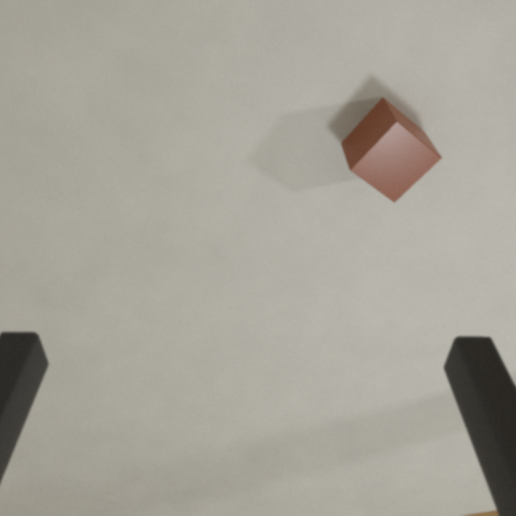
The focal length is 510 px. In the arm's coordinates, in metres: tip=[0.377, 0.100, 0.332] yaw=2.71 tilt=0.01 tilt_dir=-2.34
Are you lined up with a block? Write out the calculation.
Block: pixel (389, 151)
Going straight down, the gripper lands at: (249, 19)
Error right in the image ≈ 0.086 m
Error up in the image ≈ -0.064 m
Image right, in the arm's axes = (cos(yaw), sin(yaw)) = (cos(2.71), sin(2.71)) = (-0.908, 0.418)
Image up, in the arm's axes = (-sin(yaw), cos(yaw)) = (-0.418, -0.908)
Move = error right * image right + error up * image up = 0.086 * (-0.908, 0.418) + (-0.064) * (-0.418, -0.908) = (-0.051, 0.094) m
Target = tip + move = (0.377, 0.100) + (-0.051, 0.094) = (0.326, 0.194) m
Distance to move = sqrt((-0.051)^2 + 0.094^2) = 0.107 m
Lined up (within 0.02 m)? 0.107 >= 0.02, so no
